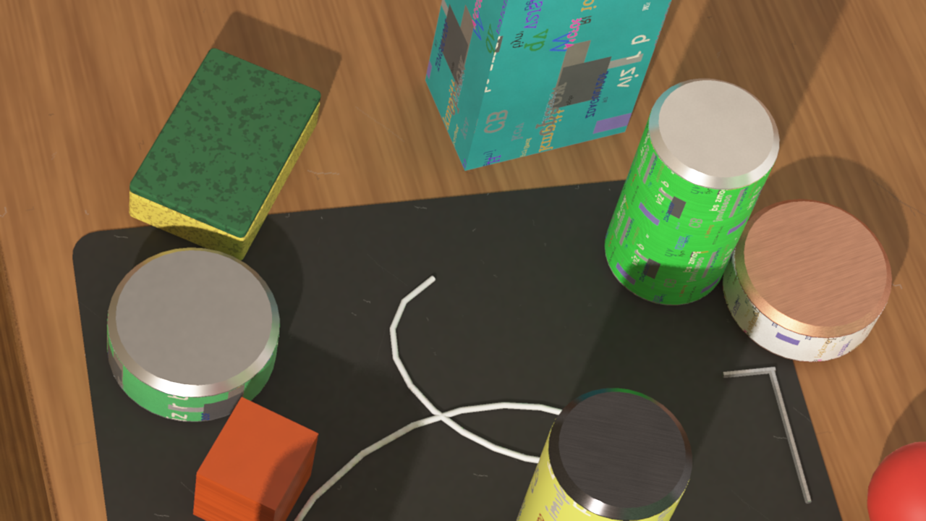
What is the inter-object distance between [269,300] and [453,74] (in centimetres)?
16.9

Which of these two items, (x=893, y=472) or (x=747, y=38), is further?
(x=747, y=38)

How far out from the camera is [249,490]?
3.438 feet

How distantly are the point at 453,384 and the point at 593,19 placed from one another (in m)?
0.199

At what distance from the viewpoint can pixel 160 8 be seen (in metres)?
1.244

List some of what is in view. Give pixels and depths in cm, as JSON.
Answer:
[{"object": "sponge", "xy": [224, 153], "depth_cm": 116.3}, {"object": "hex key", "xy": [784, 419], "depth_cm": 115.8}]

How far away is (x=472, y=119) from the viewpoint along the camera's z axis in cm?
118.2

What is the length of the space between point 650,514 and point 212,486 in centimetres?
21.1

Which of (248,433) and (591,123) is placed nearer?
(248,433)

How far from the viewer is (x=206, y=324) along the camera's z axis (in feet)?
3.620

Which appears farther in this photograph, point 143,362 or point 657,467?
point 143,362

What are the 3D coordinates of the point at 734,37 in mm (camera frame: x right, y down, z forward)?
(157, -129, 1290)

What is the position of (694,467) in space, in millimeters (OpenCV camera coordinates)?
(118, 106, 1140)

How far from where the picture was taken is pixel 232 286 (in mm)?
1117

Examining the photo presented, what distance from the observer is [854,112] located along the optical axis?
1274mm

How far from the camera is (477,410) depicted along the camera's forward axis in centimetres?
113.7

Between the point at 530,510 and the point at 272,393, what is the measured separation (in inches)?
6.40

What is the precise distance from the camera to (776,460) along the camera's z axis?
1.148 meters
